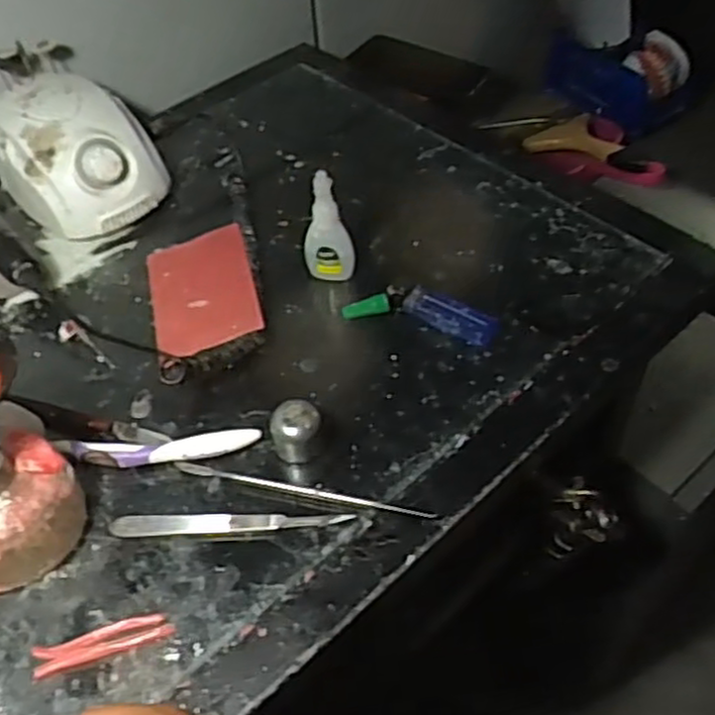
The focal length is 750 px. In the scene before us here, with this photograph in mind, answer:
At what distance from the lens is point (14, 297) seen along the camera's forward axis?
0.56 metres

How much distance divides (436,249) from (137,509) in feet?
0.93

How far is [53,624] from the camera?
0.40m

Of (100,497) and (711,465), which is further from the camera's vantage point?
(711,465)

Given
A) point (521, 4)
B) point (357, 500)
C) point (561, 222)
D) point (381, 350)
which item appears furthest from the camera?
point (521, 4)

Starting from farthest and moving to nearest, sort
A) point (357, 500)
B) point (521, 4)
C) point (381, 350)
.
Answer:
point (521, 4)
point (381, 350)
point (357, 500)

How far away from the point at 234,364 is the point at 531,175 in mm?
296

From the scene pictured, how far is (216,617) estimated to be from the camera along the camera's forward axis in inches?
15.66

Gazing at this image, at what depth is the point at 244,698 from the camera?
37.4cm

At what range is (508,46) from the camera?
922 mm

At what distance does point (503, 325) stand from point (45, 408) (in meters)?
0.30

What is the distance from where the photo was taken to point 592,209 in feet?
1.96

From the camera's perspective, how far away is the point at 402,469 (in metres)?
0.45

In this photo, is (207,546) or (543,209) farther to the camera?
(543,209)

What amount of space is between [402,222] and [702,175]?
44.7cm

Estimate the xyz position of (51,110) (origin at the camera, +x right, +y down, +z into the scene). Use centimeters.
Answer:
(-23.6, -19.1, 58.0)

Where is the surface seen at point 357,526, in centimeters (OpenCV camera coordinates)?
(0.0, 9.6, 42.8)

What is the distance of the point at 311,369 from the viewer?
0.50m

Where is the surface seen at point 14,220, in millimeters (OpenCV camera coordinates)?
(-286, -114, 626)

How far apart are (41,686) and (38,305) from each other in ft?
0.92

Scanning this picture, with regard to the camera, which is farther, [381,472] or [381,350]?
[381,350]

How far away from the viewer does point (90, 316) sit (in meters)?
0.54

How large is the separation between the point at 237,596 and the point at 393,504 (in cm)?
10.0
